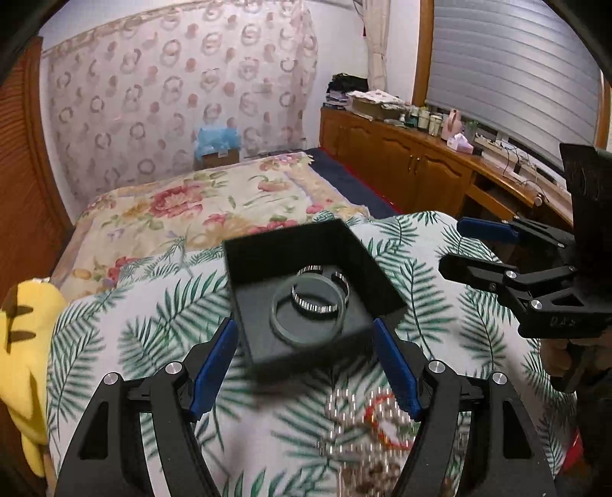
Calculate the distance from the surface at <273, 148> to the surface at <338, 413>.
Answer: 215.2 cm
Need the farther of the surface at <448, 321> and the surface at <479, 144> from the camera.
Answer: The surface at <479, 144>
Camera-to-surface at <338, 413> range?
Answer: 15.8 cm
which one closer to camera, the surface at <264, 352> or the surface at <427, 154>?
Answer: The surface at <264, 352>
Need the farther of the surface at <293, 193> and the surface at <273, 148> from the camera.
Answer: The surface at <273, 148>
If I drew a straight line from the surface at <293, 193> to the surface at <448, 321>, how long would it be?
Answer: 88.2 cm
What's the 3D distance the surface at <427, 154> to the surface at <264, 352>?
Answer: 145.3 cm
